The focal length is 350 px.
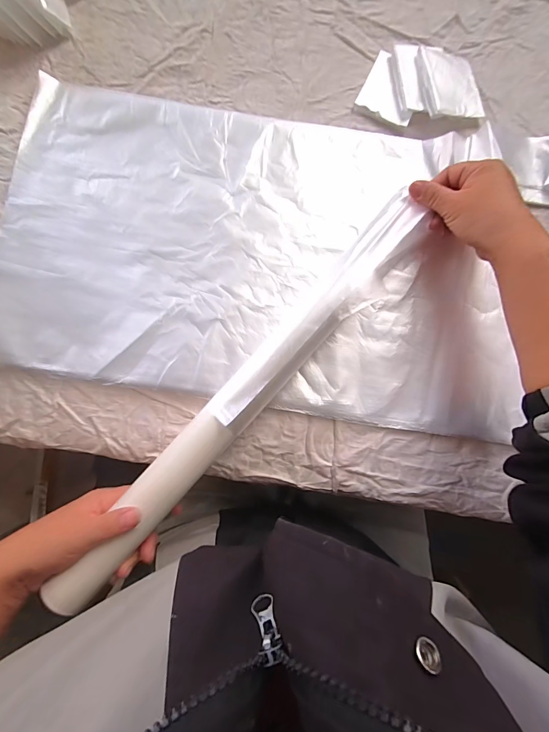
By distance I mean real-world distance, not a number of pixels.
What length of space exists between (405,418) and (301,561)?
0.708 ft

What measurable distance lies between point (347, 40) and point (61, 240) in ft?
1.285

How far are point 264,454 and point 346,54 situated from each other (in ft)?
1.492

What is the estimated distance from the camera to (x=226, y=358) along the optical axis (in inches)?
13.41

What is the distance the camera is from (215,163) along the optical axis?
14.53 inches

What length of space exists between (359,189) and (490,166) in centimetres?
11.9

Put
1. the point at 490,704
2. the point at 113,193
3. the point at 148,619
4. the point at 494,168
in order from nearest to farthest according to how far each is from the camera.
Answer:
the point at 490,704
the point at 148,619
the point at 494,168
the point at 113,193

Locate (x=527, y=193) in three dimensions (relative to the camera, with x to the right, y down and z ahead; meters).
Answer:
(0.270, -0.185, 0.376)

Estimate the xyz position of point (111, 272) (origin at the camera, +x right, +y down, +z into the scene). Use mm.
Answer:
(-163, -93, 352)

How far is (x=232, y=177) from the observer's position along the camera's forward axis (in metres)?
0.366

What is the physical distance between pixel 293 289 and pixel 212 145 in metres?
0.178

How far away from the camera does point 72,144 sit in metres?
0.366

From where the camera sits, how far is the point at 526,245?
273 millimetres

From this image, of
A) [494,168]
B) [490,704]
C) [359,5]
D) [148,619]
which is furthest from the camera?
[359,5]

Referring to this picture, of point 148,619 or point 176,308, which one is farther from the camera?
point 176,308

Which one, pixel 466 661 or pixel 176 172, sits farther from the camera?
pixel 176 172

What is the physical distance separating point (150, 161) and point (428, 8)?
1.222 feet

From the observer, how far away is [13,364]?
13.31 inches

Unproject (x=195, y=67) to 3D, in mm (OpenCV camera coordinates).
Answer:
(-88, -334, 392)

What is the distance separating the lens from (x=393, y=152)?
0.374m

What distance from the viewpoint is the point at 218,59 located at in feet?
1.297

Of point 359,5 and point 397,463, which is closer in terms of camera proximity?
point 397,463

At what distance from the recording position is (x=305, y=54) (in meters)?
0.401
